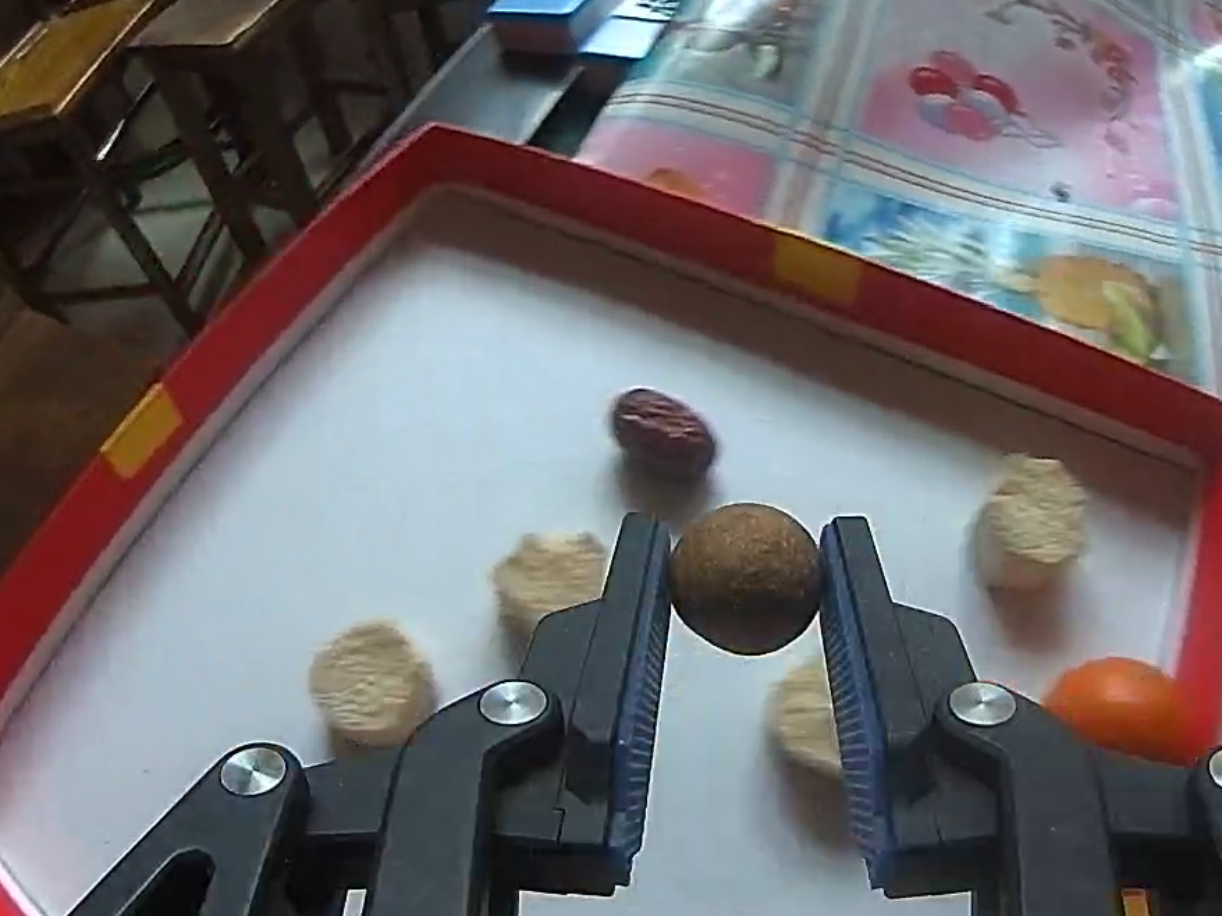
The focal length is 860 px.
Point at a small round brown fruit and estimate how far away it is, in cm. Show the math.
Pixel: (746, 565)
Endpoints: (746, 503), (746, 654)
Size in pixels = 654 − 503 = 151 px
Real size ≈ 2.1 cm
Depth = focal length × real size ÷ size in pixels = 860 × 2.1 ÷ 151 = 12.0 cm
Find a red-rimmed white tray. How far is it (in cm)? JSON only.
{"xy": [398, 403], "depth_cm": 22.1}
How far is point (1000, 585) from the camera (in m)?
0.191
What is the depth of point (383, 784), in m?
0.067
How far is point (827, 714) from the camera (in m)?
0.157
